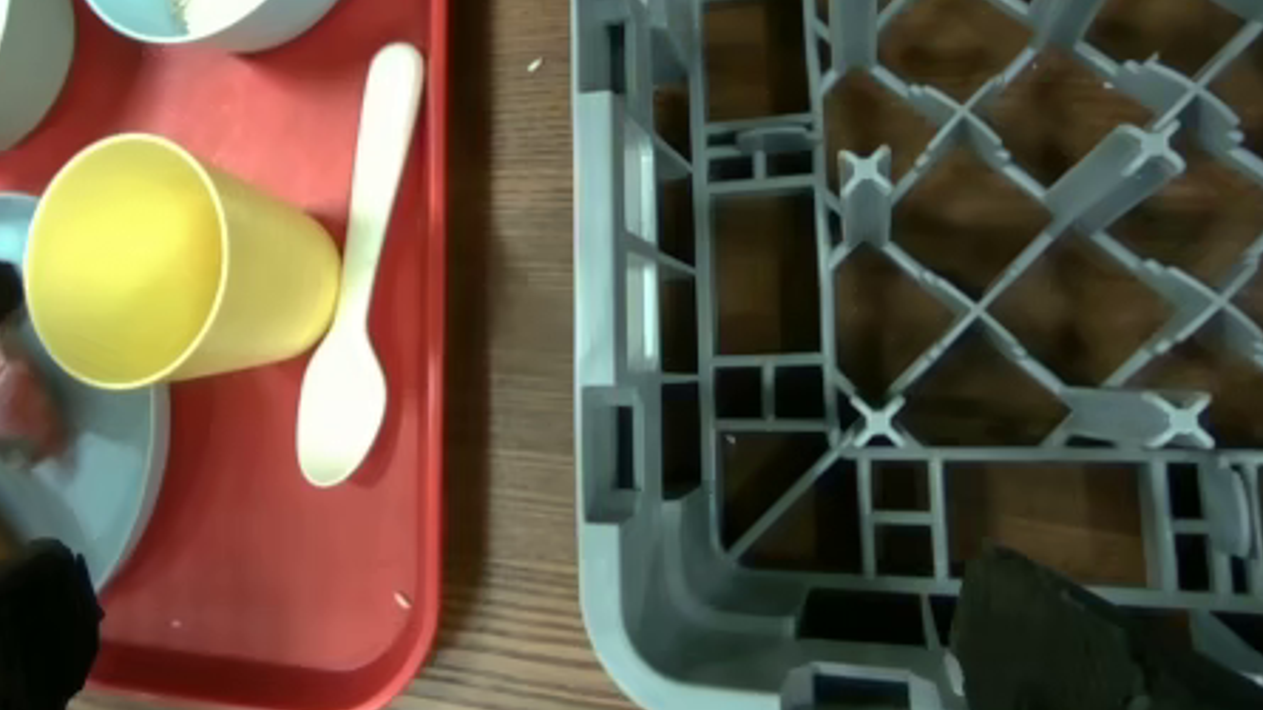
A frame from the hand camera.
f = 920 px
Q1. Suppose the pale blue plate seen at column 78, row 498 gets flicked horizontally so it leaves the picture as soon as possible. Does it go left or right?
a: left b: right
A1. a

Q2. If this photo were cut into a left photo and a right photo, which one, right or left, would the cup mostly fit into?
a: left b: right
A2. a

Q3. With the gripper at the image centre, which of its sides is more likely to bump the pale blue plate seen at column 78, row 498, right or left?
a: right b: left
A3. b

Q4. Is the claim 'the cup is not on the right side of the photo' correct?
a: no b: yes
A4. b

